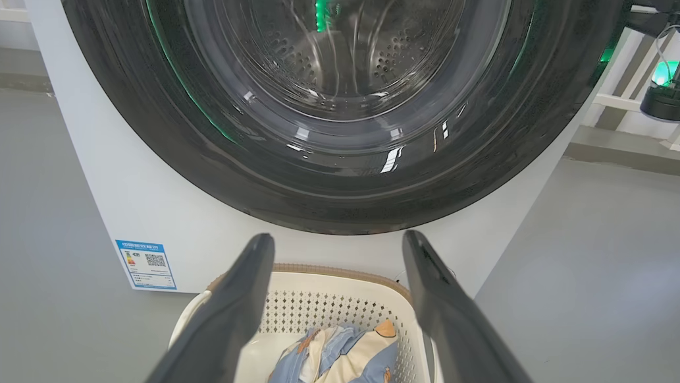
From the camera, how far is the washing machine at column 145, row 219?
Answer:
17.1 in.
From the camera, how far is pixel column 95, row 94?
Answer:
13.1 in.
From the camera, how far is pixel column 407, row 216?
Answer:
15.0 in.
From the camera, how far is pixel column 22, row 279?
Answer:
20.9 in.
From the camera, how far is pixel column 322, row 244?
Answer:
18.6 in.
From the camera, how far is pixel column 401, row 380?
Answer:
16.8 in.
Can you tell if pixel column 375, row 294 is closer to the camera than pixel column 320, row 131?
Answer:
No.
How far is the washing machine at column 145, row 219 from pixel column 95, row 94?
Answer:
6.7 in.
